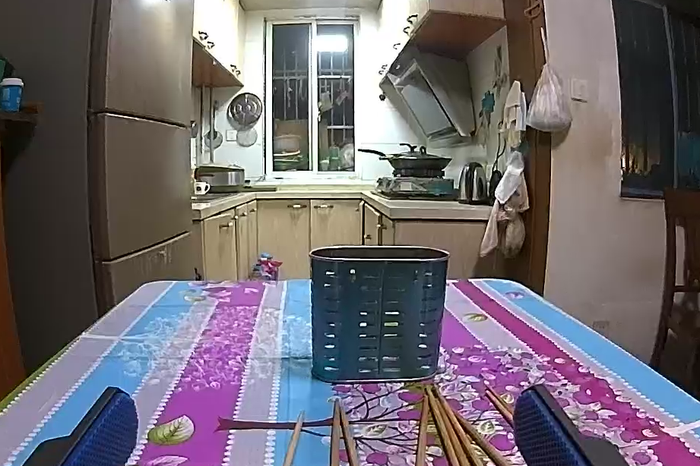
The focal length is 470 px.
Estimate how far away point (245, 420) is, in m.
0.423
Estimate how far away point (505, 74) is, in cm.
191.5
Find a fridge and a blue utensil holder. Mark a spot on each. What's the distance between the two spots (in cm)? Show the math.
Fridge: at (80, 1), depth ≈ 91.2 cm
Blue utensil holder: at (376, 299), depth ≈ 48.4 cm
Offset across the image ≈ 92.5 cm
Depth offset = 91.2 - 48.4 = 42.8 cm
Distance = √(offset across the image² + depth offset²) = √(92.5² + 42.8²) = 101.9 cm
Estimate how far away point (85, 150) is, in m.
0.971
